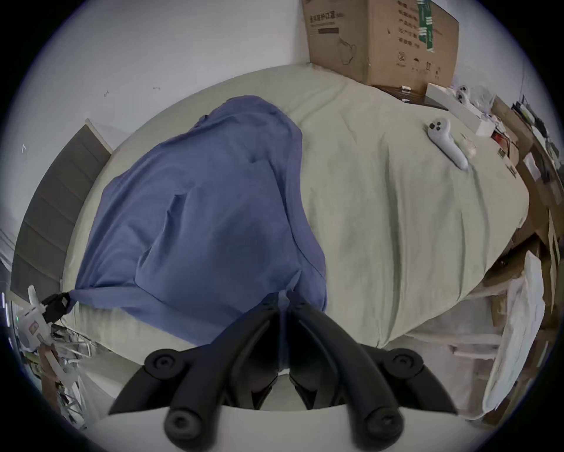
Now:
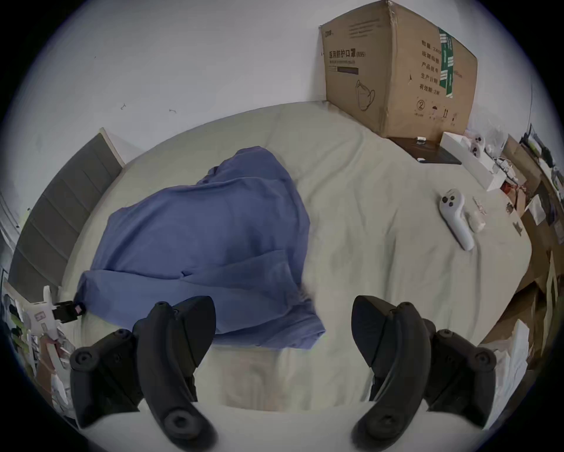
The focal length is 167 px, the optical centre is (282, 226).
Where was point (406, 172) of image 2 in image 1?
[392, 107]
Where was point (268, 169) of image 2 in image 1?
[257, 106]
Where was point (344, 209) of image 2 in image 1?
[334, 128]
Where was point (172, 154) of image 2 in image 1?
[161, 124]
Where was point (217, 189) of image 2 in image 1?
[209, 130]
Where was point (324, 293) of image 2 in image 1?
[325, 190]
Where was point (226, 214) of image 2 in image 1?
[219, 145]
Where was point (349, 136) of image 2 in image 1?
[334, 84]
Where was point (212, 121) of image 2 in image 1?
[197, 92]
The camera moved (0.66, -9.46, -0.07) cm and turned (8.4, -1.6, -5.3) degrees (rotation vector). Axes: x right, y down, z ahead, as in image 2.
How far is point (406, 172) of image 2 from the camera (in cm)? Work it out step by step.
In image 1: (392, 107)
Lens distortion: too large to triangulate
Depth ≈ 31.9 cm
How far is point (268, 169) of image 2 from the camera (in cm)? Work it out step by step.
In image 1: (257, 106)
Lens distortion: too large to triangulate
Depth ≈ 33.6 cm
